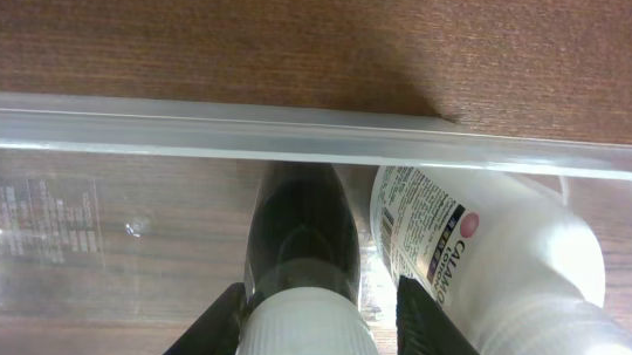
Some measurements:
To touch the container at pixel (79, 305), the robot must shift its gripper 5 inches to the left, 3 inches down and 3 inches forward.
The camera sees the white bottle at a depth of 4 inches.
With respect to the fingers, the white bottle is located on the right.
